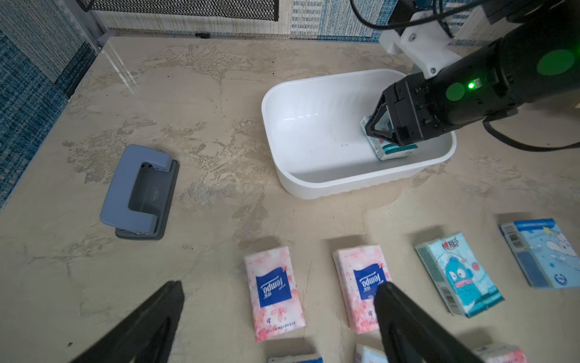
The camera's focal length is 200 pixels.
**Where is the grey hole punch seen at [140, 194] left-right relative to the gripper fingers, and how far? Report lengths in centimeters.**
left: 18.2 centimeters

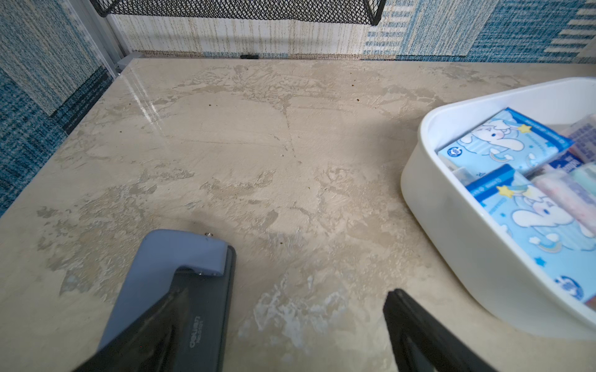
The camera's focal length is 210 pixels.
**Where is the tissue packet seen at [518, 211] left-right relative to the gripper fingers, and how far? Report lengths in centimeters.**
right: 14.2 centimeters

